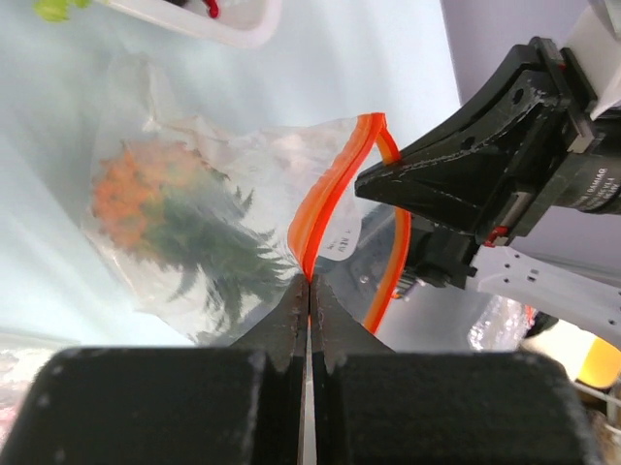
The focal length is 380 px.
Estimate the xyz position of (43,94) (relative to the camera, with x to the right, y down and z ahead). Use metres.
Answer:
(-0.222, -0.111, 0.307)

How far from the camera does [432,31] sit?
1.943ft

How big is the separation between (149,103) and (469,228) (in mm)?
304

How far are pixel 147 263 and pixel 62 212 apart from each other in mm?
88

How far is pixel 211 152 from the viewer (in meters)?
0.39

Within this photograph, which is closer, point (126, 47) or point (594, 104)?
point (594, 104)

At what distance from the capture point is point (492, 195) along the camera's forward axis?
0.688 feet

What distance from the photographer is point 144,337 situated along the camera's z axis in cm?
39.0

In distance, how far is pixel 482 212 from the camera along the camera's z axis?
21.9 centimetres

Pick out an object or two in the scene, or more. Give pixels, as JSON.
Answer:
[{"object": "zipper", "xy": [335, 179]}]

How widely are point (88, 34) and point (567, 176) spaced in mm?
372

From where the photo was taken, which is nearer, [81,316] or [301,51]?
[81,316]

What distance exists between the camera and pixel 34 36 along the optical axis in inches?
11.74

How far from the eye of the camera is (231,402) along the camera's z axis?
1.20 inches

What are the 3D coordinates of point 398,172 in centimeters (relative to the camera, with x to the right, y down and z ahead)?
(5.2, -3.4, 22.8)

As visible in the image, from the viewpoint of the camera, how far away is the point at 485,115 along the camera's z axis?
0.647 ft

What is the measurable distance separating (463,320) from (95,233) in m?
0.70

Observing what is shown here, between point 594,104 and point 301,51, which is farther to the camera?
point 301,51
